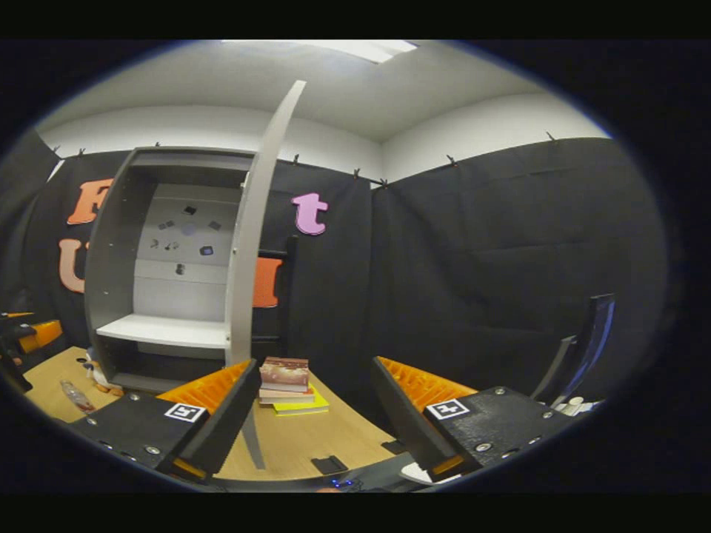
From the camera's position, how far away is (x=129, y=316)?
0.485 meters

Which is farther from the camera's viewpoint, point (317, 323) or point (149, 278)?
point (317, 323)

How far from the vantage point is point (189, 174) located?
55.8cm

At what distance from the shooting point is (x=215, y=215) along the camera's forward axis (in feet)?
2.485

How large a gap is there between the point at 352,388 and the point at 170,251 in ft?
3.953

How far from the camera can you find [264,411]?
1.621 feet

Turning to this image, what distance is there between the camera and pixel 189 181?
25.12 inches

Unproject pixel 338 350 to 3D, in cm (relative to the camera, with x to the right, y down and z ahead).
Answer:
(-7.8, 49.4, 115.1)

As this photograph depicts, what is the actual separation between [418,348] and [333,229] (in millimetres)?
774

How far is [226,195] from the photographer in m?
0.787

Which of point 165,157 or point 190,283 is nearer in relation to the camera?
point 165,157

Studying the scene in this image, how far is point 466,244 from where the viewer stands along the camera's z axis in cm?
91.1

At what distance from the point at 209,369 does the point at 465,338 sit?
979mm

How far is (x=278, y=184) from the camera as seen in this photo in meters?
1.084

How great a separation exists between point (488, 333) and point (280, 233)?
3.392 feet

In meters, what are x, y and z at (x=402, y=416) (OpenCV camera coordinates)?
(0.025, 0.075, 0.084)

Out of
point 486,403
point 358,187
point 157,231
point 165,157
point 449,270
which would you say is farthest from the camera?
point 358,187

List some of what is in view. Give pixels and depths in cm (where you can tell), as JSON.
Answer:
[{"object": "dark chair", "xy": [578, 355]}, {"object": "table", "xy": [311, 437], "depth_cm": 41.7}, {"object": "bottle", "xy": [76, 396]}, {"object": "door", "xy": [255, 244]}]
